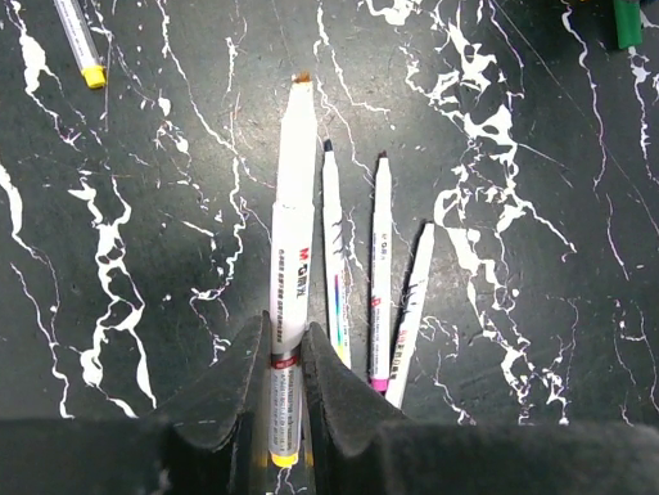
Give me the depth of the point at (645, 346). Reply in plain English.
Relative to the camera, the point at (645, 346) sits at a depth of 12.5 inches.
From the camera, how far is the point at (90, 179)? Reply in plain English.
The distance from the camera to the point at (90, 179) is 10.1 inches.
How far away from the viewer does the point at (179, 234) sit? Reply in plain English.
The distance from the camera to the point at (179, 234) is 10.5 inches.
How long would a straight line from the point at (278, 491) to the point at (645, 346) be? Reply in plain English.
The direct distance between the point at (278, 491) and the point at (645, 346) works out to 9.4 inches.
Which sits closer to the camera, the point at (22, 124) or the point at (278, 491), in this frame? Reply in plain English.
In the comparison between the point at (22, 124) and the point at (278, 491), the closer to the camera is the point at (22, 124).
